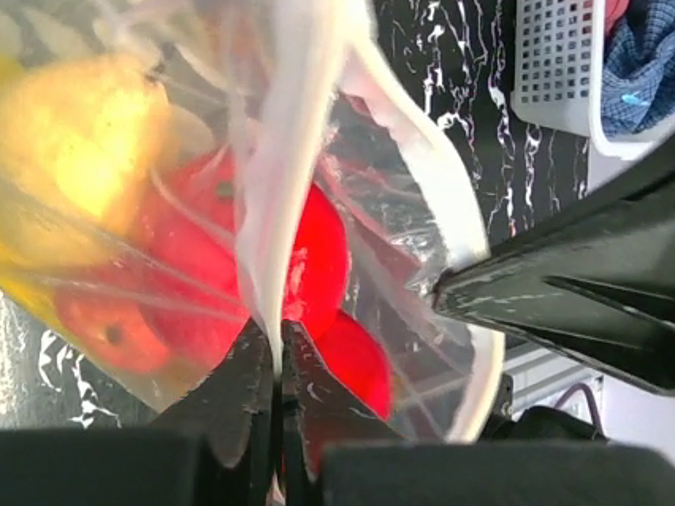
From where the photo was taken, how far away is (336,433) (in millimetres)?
83

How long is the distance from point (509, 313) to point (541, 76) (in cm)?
44.0

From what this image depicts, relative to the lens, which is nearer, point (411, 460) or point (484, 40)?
point (411, 460)

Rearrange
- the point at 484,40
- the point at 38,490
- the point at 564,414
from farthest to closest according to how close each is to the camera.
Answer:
the point at 484,40 → the point at 564,414 → the point at 38,490

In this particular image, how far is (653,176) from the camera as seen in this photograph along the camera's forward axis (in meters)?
0.187

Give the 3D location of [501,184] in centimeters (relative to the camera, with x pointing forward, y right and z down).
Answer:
(63.3, 16.3, -6.9)

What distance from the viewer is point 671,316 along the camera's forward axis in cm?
19.2

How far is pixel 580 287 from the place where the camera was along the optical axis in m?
0.193

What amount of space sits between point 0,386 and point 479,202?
44.6 centimetres

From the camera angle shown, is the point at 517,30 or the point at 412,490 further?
the point at 517,30

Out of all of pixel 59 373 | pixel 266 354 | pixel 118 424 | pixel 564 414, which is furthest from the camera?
pixel 564 414

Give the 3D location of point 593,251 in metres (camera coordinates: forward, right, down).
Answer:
(0.185, 0.074, -0.001)

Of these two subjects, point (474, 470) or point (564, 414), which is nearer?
point (474, 470)

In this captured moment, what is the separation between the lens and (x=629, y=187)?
0.629 feet

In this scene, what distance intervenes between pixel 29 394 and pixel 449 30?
446 mm

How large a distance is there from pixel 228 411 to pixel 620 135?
61.0 centimetres

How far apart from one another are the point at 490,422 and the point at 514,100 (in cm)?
31.0

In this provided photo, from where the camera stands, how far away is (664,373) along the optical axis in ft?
0.656

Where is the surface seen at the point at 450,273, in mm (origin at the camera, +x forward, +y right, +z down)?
(203, 36, 7)

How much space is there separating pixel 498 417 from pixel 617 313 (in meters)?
0.415

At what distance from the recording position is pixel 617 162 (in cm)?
77.2

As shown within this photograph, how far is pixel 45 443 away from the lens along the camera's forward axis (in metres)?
0.034

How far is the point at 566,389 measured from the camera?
765 millimetres
